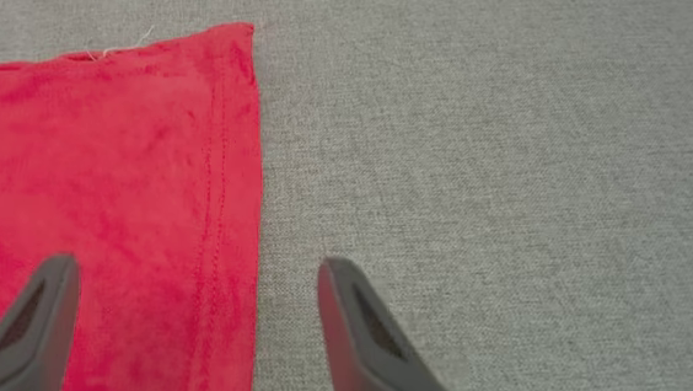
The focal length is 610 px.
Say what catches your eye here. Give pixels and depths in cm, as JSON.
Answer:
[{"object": "hem", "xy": [229, 218], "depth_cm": 19.5}]

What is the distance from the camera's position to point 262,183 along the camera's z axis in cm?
20.7

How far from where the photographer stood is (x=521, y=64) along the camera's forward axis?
0.851 ft

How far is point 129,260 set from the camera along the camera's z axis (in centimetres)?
18.1

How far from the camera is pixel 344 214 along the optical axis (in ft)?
0.669

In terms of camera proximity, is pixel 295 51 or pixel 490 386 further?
pixel 295 51

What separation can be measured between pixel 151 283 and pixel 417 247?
0.271ft

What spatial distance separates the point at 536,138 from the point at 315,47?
0.295 feet

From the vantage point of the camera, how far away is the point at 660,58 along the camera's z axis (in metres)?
0.271

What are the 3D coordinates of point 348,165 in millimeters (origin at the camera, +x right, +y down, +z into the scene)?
(0, -10, 217)

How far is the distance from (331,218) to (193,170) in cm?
5.0

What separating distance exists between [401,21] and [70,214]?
16.2cm

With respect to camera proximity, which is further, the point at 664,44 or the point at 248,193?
the point at 664,44

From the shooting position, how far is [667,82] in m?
0.261

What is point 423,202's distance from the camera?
0.211 m

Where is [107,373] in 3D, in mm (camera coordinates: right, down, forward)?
(-65, 49, 158)

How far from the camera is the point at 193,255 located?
7.31 inches
